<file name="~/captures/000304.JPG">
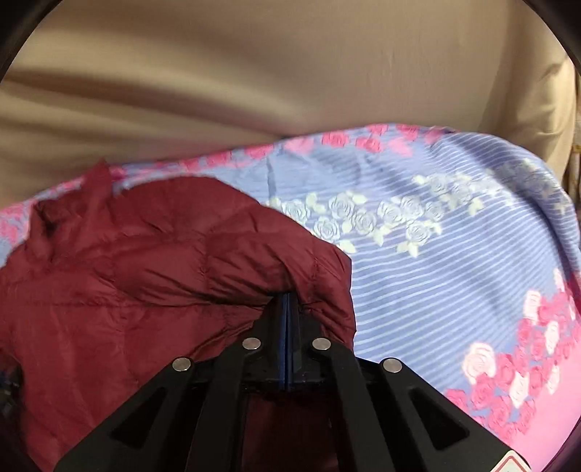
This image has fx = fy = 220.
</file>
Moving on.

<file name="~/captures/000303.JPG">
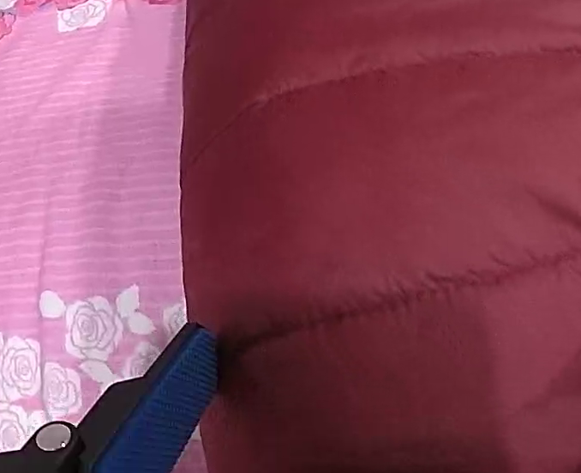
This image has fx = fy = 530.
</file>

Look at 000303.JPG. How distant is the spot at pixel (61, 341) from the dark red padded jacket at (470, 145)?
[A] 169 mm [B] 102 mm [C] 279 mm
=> [A]
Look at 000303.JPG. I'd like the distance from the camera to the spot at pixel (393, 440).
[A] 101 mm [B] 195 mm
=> [A]
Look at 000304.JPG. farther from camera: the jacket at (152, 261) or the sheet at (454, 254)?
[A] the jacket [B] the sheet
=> [B]
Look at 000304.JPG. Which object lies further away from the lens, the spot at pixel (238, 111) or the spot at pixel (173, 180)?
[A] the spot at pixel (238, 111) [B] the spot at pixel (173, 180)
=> [A]
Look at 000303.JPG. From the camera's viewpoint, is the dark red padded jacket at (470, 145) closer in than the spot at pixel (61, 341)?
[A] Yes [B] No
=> [A]
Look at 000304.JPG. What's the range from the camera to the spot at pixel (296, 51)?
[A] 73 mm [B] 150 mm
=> [B]
